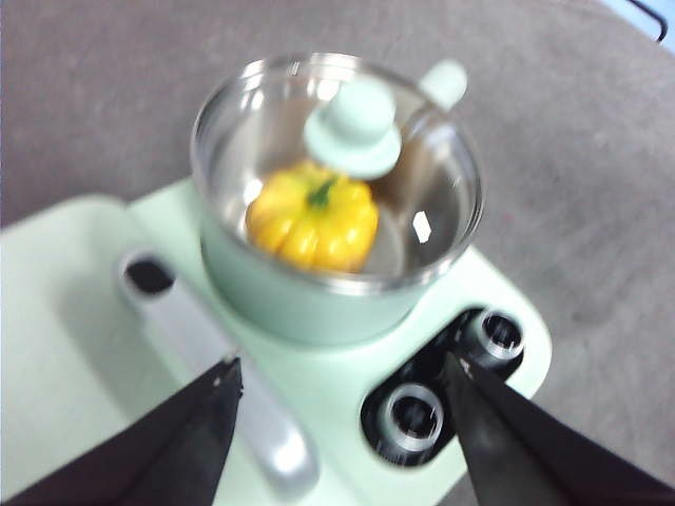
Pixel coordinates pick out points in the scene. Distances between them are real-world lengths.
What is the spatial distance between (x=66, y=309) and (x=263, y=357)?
0.105 metres

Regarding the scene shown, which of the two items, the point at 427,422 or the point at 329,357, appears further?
the point at 329,357

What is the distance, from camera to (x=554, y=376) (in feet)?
1.255

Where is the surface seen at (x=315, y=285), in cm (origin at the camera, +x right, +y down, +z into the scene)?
(-1.3, 1.4, 21.5)

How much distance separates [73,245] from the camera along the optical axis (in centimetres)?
25.7

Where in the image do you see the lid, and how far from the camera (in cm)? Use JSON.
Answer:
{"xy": [354, 128], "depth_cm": 22.3}

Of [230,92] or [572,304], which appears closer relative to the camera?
[230,92]

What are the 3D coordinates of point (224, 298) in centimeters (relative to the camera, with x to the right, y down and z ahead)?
(-7.5, 2.8, 29.6)

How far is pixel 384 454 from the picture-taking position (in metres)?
0.267

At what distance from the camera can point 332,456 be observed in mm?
264

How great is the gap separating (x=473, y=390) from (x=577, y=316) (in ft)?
1.196

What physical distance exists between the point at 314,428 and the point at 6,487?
0.469 ft

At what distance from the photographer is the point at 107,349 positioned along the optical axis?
0.234 m

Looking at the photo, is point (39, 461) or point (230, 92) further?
point (230, 92)

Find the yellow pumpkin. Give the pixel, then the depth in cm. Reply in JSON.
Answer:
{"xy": [313, 216], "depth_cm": 28.0}

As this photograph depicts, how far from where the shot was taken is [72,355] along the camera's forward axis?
23.0 cm

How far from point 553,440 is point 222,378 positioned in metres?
0.066

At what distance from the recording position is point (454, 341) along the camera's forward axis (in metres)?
0.316

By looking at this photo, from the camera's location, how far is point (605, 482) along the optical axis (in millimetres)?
69
